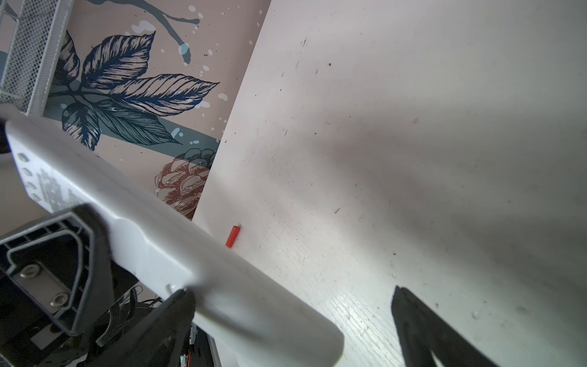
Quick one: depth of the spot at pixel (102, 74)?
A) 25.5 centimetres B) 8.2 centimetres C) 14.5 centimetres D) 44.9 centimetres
D)
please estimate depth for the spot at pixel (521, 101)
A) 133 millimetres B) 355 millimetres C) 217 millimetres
A)
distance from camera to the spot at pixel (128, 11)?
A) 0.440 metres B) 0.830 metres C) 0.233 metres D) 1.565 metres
A)
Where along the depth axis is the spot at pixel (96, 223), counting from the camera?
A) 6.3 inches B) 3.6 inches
B)
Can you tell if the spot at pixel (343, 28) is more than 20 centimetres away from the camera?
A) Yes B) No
A)
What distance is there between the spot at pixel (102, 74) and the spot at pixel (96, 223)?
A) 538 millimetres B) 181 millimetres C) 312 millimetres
A)
